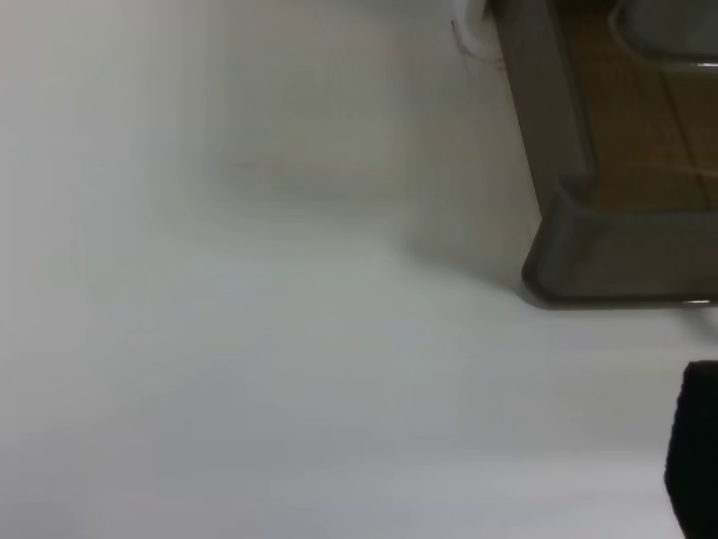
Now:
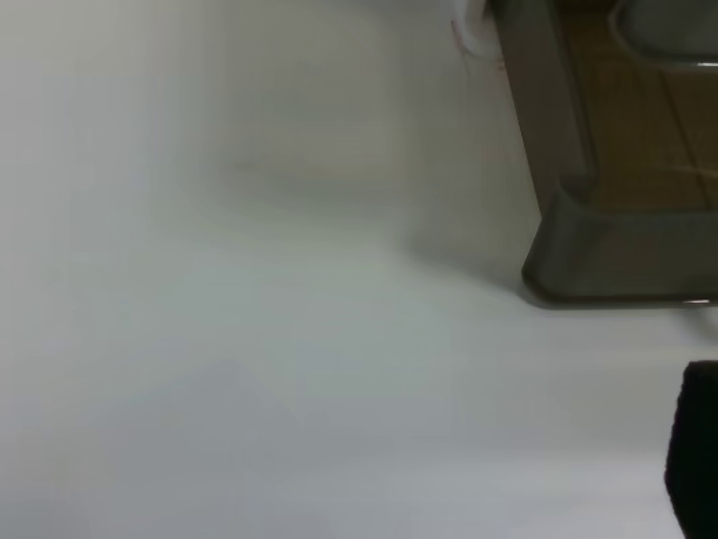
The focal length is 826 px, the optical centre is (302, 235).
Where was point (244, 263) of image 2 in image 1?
out of view
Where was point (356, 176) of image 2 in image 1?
[78, 112]
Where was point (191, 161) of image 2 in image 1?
out of view
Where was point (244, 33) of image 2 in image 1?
out of view
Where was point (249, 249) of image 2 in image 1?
out of view
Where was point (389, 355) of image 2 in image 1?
[145, 240]
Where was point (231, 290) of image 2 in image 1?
out of view
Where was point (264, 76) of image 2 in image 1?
out of view
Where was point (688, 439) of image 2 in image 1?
on the gripper
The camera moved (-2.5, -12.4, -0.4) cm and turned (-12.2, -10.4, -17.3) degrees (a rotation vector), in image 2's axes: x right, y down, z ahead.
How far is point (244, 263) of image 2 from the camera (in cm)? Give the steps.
In image 1: out of view, so can't triangulate
Depth ≈ 34.6 cm
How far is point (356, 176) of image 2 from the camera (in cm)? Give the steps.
In image 1: (78, 112)
Lens distortion: small
With the camera's turn undone = (78, 112) rotated by (12.2, 10.4, 17.3) degrees = (297, -110)
Disparity in y = -110 − 176 = -286 px
Pixels from centre = -110 − 235 = -345 px
Depth = (focal length × move down − pixels from centre × move ahead) / disparity = (826 × (-12.4) − (-345) × (-0.4)) / (-286) = (-10242.4 − 138) / (-286) = -10380.4 / (-286) = 36.3 cm
